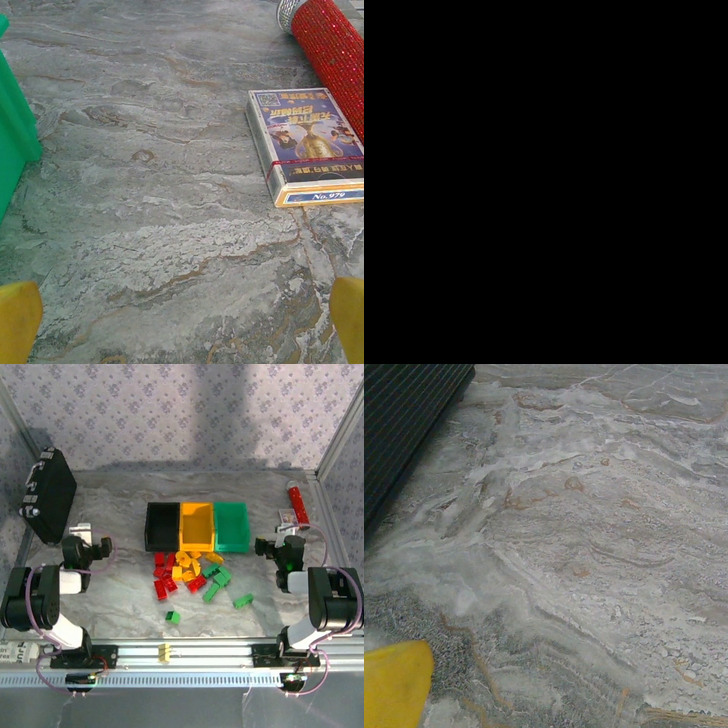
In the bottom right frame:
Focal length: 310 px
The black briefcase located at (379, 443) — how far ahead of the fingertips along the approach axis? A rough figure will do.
12 centimeters
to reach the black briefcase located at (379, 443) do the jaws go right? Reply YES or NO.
NO
